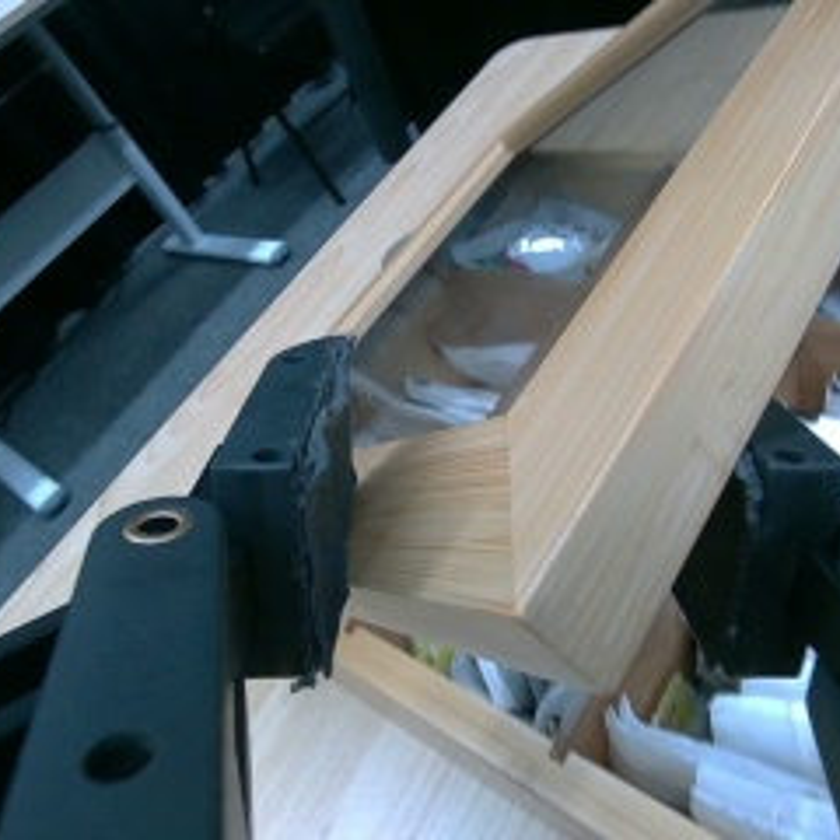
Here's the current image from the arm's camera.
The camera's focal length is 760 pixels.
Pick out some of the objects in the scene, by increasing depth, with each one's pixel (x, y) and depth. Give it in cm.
white paper packet: [778, 733], 17.5 cm
clear plastic packet: [561, 239], 31.8 cm

